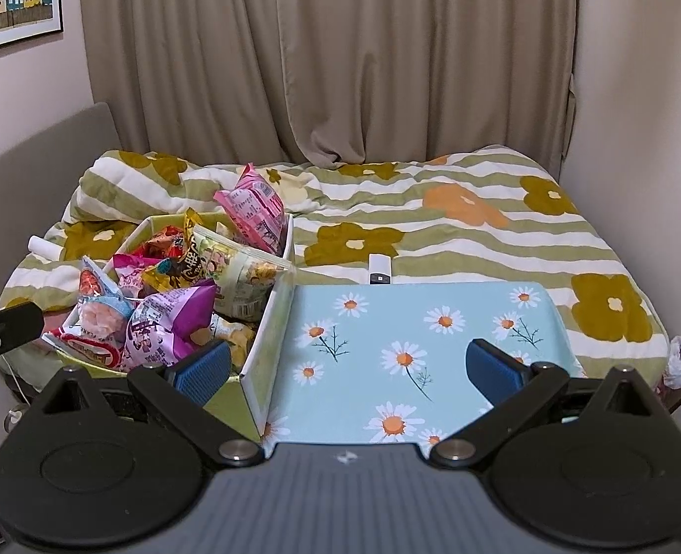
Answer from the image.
pixel [583, 59] compared to pixel [491, 295], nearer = Pixel [491, 295]
pixel [365, 269] camera range = 90.8 cm
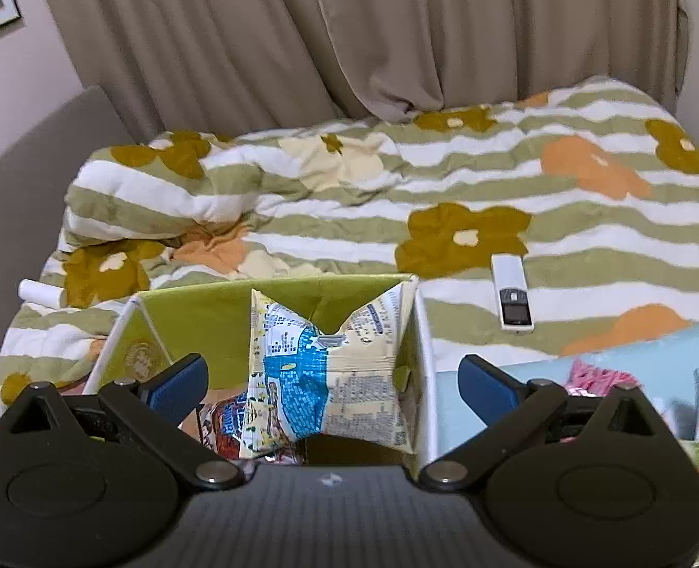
pixel [121, 242] compared to pixel [263, 10], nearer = Pixel [121, 242]
pixel [423, 22] camera range = 92.2 cm
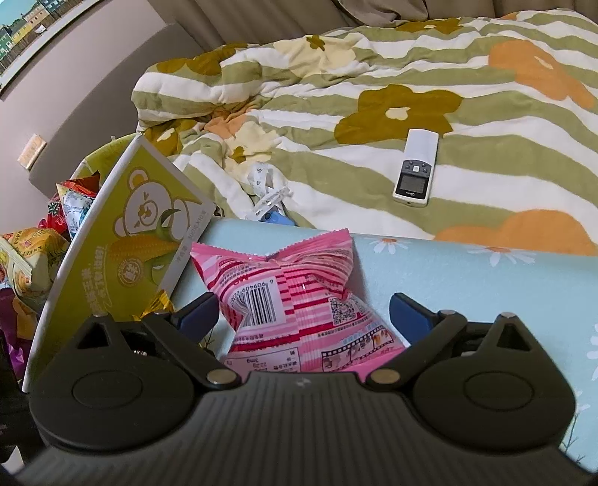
pixel [191, 283] compared to pixel [489, 59], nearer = Pixel [191, 283]
pixel [459, 136] camera range = 40.9 cm
